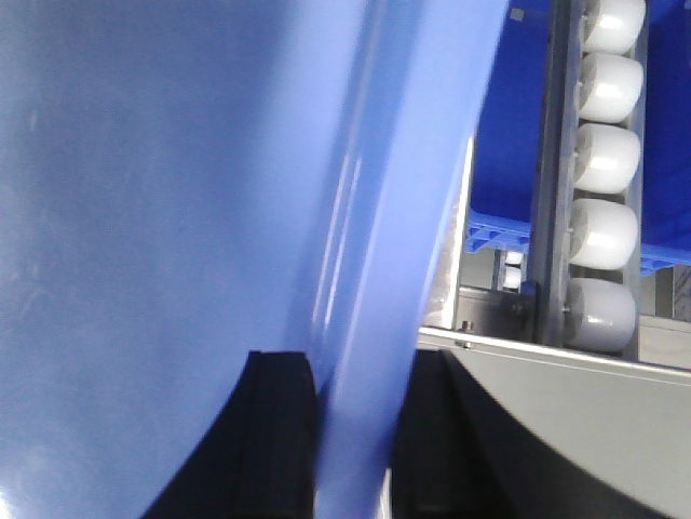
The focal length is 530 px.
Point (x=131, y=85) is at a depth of 21 centimetres.
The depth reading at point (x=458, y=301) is 24 centimetres.
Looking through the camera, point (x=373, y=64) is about 18 centimetres away.
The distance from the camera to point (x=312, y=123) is 21 centimetres.
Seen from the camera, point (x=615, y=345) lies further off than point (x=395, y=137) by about 14 centimetres.
